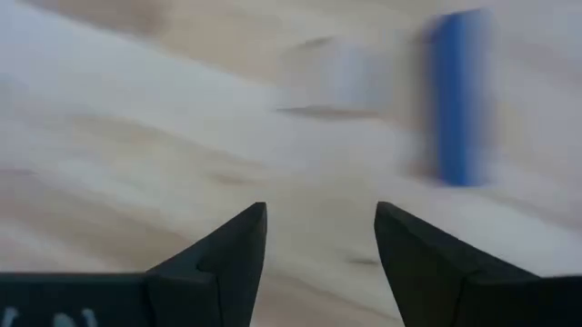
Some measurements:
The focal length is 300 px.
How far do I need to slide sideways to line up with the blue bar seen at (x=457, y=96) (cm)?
7.4 centimetres right.
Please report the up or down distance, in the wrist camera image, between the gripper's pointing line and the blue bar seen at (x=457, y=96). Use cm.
3.6 centimetres up.
